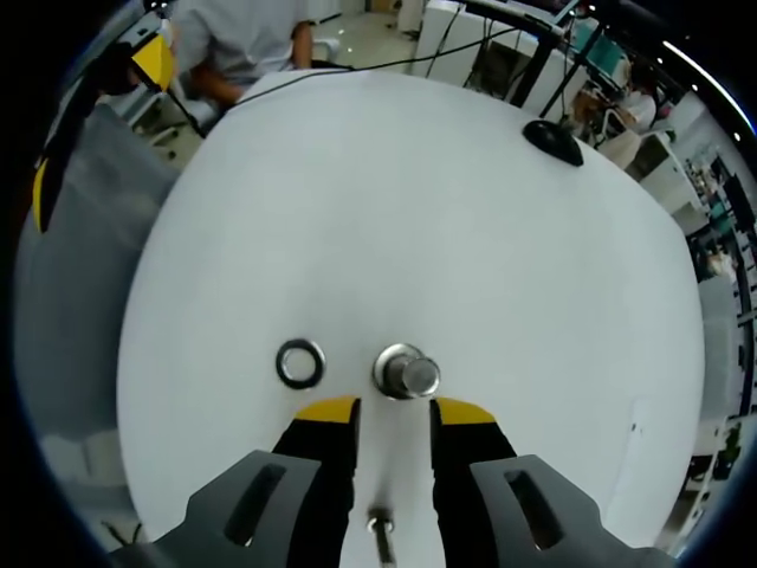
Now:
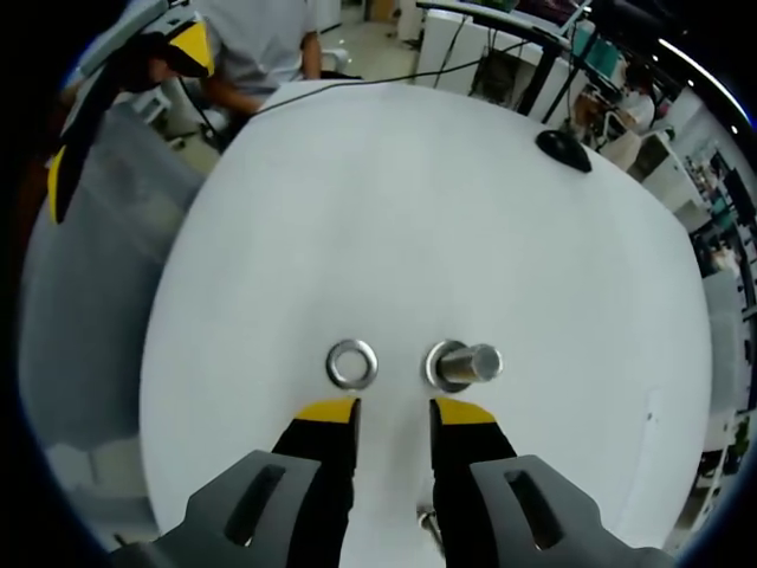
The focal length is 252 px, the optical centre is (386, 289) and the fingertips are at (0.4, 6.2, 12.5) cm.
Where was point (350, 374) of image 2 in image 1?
[299, 373]
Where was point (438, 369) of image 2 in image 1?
[385, 376]
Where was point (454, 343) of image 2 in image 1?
[410, 348]
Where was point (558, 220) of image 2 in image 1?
[544, 216]
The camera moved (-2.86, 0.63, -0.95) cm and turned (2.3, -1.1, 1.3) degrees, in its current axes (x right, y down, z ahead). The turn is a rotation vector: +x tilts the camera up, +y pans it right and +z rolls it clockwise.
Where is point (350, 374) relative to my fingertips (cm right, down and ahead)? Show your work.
Same point in image 1: (299, 373)
Lens distortion: too large to triangulate
Estimated depth ≈ 16.3 cm
Right of the camera ≈ -2.5 cm
Down from the camera ≈ 5.8 cm
From the fingertips = (right, down, depth) - fingertips = (-2.5, 5.8, 16.3) - (0.4, 6.2, 12.5) = (-2.9, -0.4, 3.8) cm
Between the fingers? no
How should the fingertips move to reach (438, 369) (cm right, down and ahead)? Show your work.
Same point in image 1: (385, 376)
Lens distortion: small
Without the rotation = (385, 376) rotated by (-2.3, 1.1, -1.3) degrees = (392, 387)
Disparity in x = 392 - 438 = -46 px
Pixels from centre = 392 - 386 = 6 px
Depth = (focal length · move right - pixels from centre · move ahead) / disparity = (252 · (-2.86) - 6 · (-0.95)) / (-46) = (-720.72 - (-5.7)) / (-46) = -715.02 / (-46) = 15.5 cm
Right of the camera ≈ 3.3 cm
Down from the camera ≈ 5.2 cm
From the fingertips = (right, down, depth) - fingertips = (3.3, 5.2, 15.5) - (0.4, 6.2, 12.5) = (2.9, -1.0, 3.0) cm
Between the fingers? no
